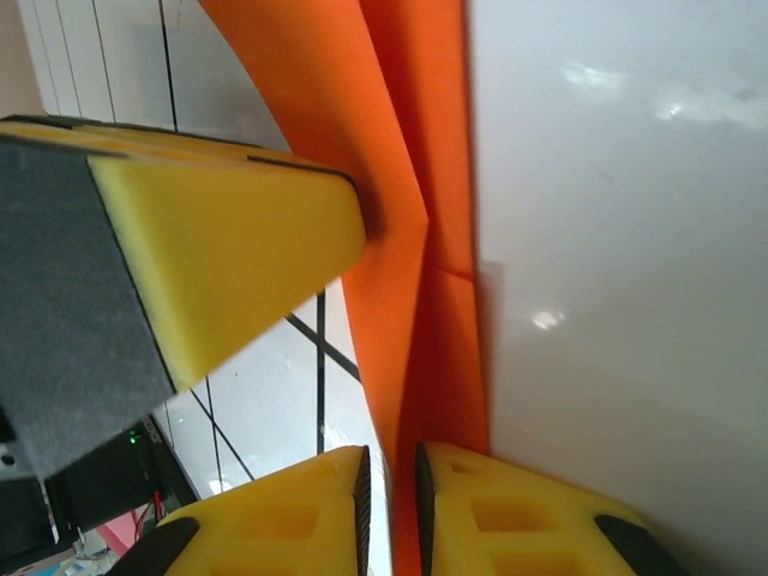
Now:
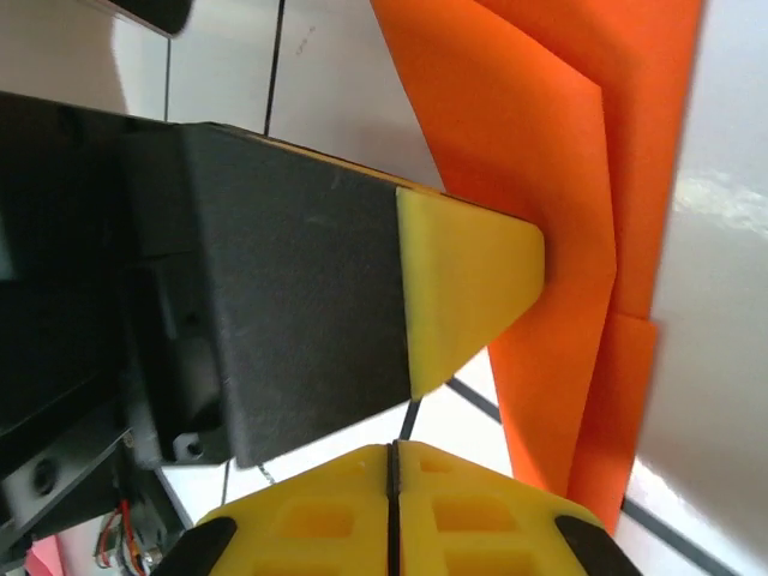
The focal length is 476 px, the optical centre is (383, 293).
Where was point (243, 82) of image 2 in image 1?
[150, 65]
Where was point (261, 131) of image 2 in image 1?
[170, 114]
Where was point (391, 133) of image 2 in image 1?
[252, 97]
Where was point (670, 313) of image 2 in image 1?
[493, 265]
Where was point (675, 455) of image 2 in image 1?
[522, 429]
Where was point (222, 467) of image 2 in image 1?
[211, 451]
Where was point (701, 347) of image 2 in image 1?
[526, 302]
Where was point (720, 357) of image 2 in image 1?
[544, 312]
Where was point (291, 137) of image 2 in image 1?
[189, 116]
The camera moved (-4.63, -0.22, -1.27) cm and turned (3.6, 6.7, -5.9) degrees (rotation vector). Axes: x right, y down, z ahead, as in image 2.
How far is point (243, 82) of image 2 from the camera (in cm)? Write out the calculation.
Same point in image 1: (150, 65)
Lens distortion: small
Without the rotation = (150, 65) rotated by (-3.6, -6.7, 5.9) degrees = (110, 62)
Disparity in x = 110 - 243 = -133 px
Pixels from centre = 110 - 383 = -273 px
Depth = (focal length * move right - pixels from centre * move ahead) / disparity = (476 * (-4.63) - (-273) * (-1.27)) / (-133) = (-2203.88 - 346.71) / (-133) = -2550.59 / (-133) = 19.2 cm
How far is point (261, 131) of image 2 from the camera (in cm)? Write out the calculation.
Same point in image 1: (170, 114)
Lens distortion: small
Without the rotation = (170, 114) rotated by (-3.6, -6.7, 5.9) degrees = (125, 114)
Disparity in x = 125 - 261 = -136 px
Pixels from centre = 125 - 383 = -258 px
Depth = (focal length * move right - pixels from centre * move ahead) / disparity = (476 * (-4.63) - (-258) * (-1.27)) / (-136) = (-2203.88 - 327.66) / (-136) = -2531.54 / (-136) = 18.6 cm
